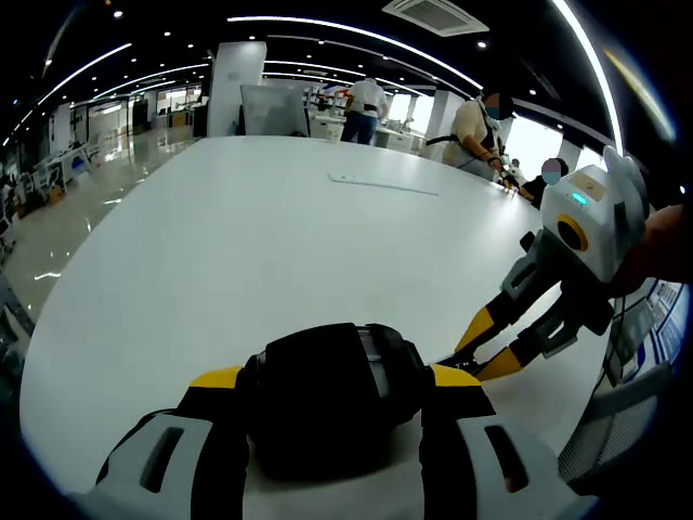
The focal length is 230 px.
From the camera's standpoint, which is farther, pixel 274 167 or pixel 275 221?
pixel 274 167

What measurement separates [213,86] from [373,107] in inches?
121.55

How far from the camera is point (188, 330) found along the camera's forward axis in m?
0.156

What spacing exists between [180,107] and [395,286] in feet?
19.564

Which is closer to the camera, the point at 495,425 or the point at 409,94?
the point at 495,425

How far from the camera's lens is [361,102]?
2165 millimetres

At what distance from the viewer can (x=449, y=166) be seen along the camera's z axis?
1.332 m

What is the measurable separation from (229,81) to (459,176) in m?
4.325

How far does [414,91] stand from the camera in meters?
4.961

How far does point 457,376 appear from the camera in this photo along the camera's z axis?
0.283ft

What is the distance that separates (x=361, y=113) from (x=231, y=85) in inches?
111.02

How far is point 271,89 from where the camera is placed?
879 millimetres

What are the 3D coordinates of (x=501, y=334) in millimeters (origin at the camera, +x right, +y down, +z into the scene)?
(190, 84, 214)

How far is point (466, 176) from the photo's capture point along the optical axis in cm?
112.4

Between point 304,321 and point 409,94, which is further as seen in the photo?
point 409,94

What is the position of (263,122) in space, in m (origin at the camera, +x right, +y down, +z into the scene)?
(-0.383, -0.688, 0.925)

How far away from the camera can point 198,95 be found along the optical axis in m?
3.161
